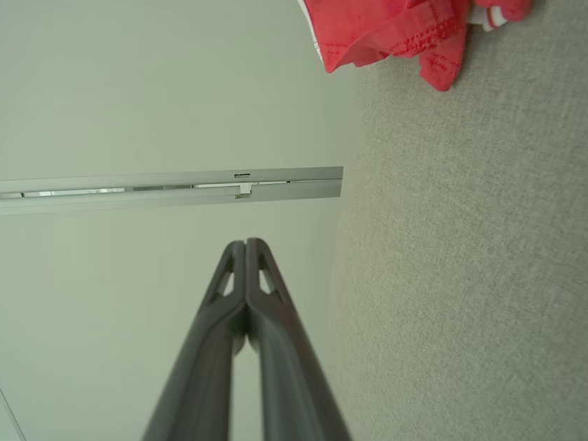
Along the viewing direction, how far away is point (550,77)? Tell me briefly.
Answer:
About 136 mm from the camera.
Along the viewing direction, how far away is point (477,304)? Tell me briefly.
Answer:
About 181 mm from the camera.
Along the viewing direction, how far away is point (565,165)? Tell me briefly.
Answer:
About 135 mm from the camera.
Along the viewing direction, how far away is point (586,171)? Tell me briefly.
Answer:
About 129 mm from the camera.
